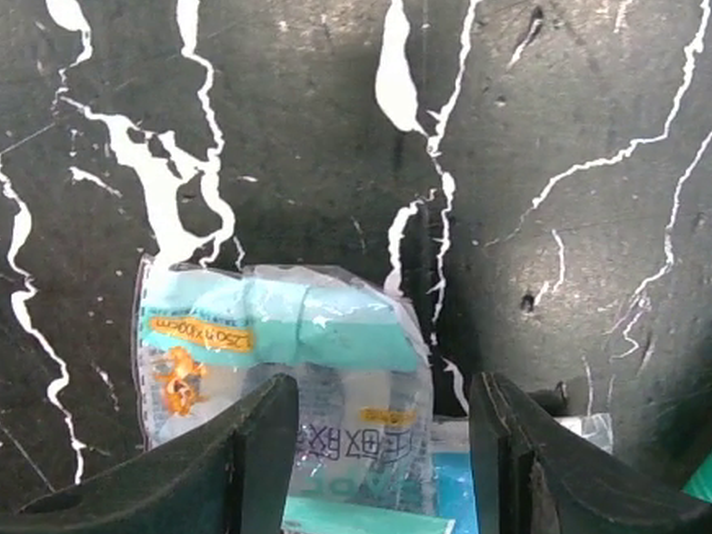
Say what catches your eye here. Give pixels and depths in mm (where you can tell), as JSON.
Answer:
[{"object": "clear packet", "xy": [302, 389]}, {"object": "black marbled table", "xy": [678, 97], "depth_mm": 136}]

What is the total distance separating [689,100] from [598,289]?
0.046m

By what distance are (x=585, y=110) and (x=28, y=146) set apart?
122 millimetres

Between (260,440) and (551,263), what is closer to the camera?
(260,440)

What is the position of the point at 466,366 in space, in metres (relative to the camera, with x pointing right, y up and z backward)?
(0.028, -0.025, -0.158)

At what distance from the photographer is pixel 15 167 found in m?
0.152

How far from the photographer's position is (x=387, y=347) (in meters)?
0.141

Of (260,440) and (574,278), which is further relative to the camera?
(574,278)

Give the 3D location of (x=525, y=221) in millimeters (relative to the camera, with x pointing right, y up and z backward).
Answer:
(39, 10, -146)

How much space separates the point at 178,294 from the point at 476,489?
8.4 centimetres

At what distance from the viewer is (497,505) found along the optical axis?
4.27 inches

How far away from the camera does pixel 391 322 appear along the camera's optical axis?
0.457 feet

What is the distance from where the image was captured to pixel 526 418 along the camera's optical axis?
0.347 ft

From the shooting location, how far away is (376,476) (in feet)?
0.492

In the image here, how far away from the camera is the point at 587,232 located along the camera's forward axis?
146 mm

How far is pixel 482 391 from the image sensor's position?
0.131 meters
